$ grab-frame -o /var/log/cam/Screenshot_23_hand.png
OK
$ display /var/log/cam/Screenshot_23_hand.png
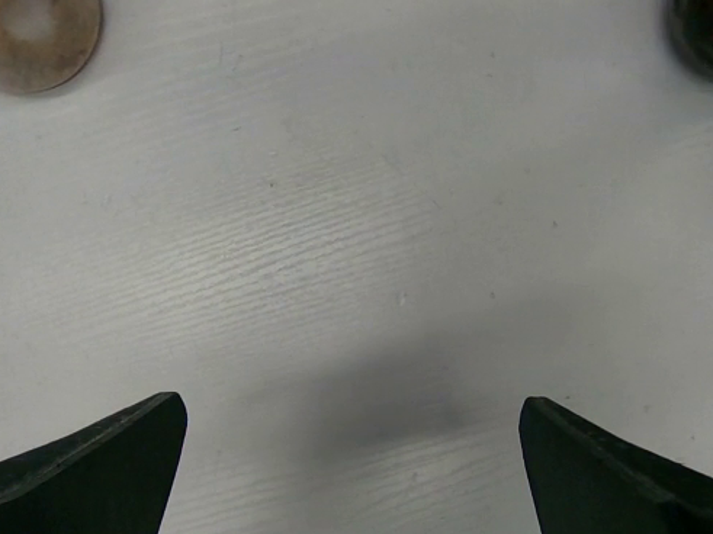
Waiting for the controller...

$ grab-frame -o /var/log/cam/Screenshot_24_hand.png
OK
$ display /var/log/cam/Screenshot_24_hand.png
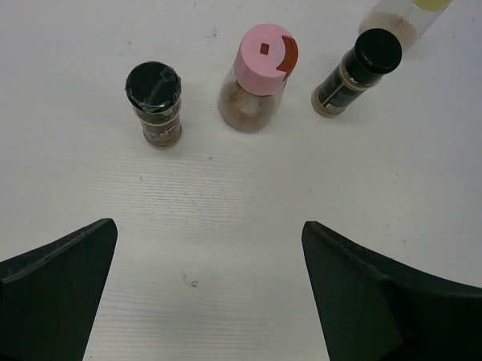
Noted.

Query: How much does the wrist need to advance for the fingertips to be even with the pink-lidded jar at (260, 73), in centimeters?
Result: 13.8
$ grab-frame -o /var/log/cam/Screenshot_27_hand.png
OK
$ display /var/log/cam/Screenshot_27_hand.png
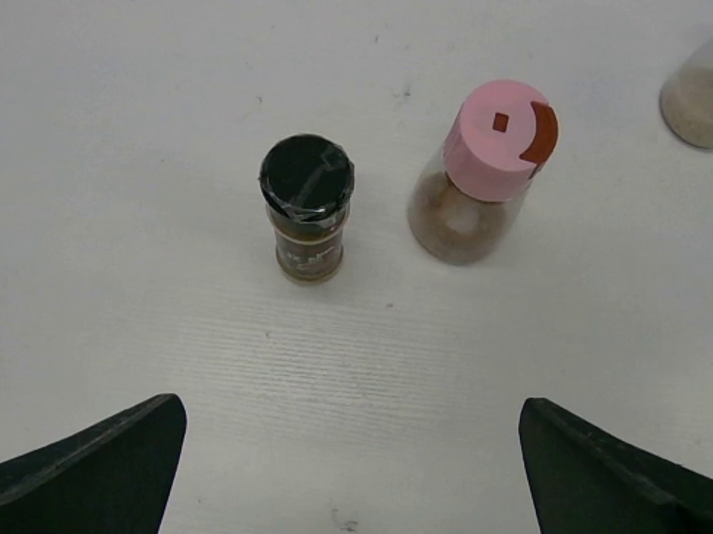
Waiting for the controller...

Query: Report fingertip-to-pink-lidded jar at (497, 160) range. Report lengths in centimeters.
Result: 15.2
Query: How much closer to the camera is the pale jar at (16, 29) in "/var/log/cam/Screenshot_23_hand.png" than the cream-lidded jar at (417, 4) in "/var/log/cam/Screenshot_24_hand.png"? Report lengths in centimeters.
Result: 9.0
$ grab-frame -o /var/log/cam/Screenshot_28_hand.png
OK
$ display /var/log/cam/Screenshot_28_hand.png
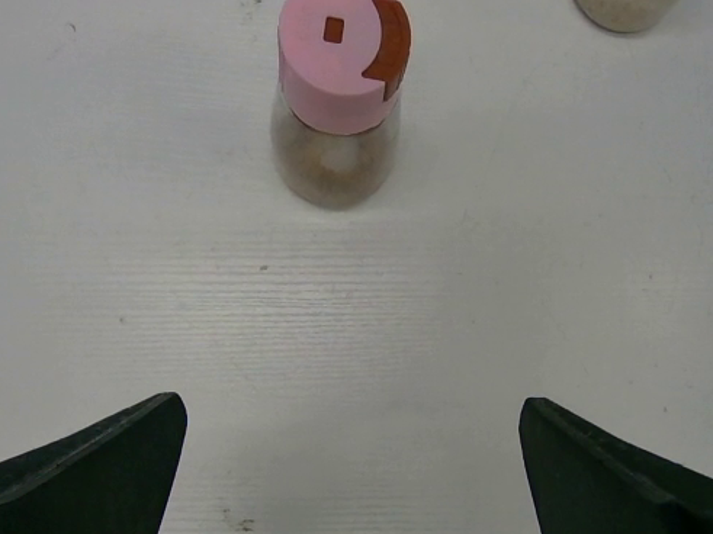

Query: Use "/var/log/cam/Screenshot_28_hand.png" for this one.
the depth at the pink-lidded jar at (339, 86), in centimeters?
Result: 19.1
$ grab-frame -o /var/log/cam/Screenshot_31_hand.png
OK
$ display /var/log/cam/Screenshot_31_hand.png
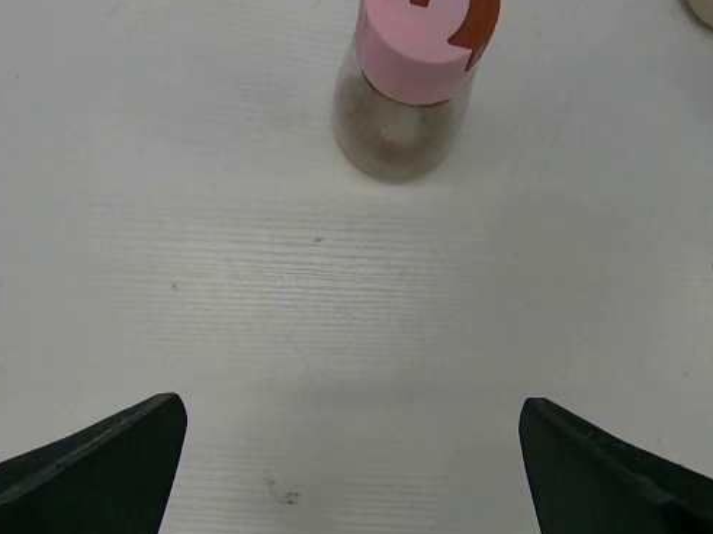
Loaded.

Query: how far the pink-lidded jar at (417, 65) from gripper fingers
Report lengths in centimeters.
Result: 11.7
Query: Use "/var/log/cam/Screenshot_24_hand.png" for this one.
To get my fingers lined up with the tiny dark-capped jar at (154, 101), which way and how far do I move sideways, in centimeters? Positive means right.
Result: -4.3
